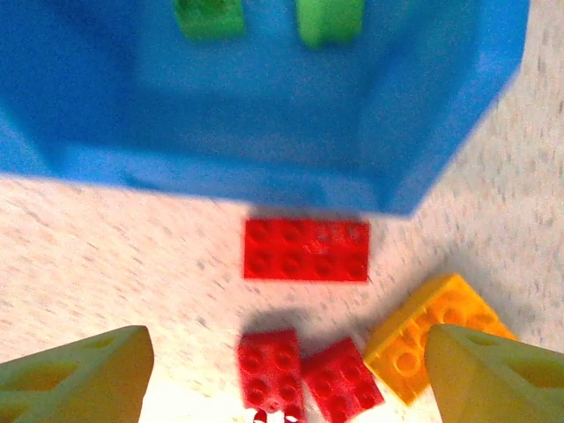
Query: How far apart are the jaw tips and the flat red brick? Report lengths in centimeters.
Result: 8.2
